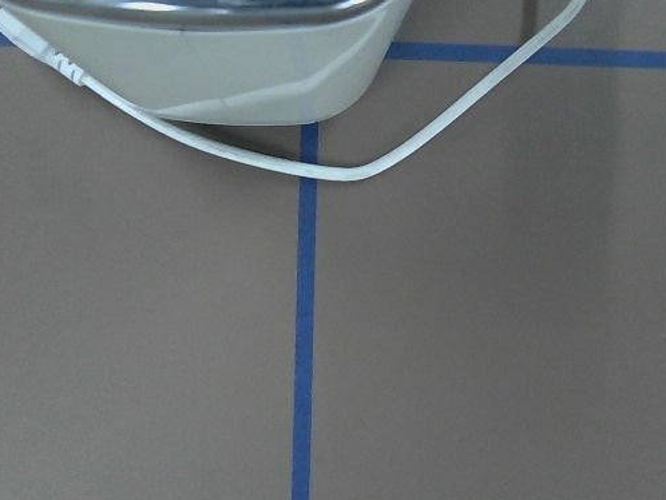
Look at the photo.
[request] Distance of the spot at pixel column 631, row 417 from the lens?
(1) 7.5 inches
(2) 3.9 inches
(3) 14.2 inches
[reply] 3
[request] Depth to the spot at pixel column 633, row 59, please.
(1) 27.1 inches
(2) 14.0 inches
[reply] 2
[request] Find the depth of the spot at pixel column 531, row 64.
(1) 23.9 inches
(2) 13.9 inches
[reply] 2
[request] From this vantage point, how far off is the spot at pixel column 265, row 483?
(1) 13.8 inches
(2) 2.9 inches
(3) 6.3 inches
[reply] 1
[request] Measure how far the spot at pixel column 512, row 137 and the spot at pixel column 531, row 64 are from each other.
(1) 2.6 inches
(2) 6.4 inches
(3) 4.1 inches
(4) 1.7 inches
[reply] 4
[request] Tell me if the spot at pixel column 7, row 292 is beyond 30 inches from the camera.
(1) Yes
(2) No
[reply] 2
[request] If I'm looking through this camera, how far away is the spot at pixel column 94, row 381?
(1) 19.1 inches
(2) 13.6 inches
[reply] 2
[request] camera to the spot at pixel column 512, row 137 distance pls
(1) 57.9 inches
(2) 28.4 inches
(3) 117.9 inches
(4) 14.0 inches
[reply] 4
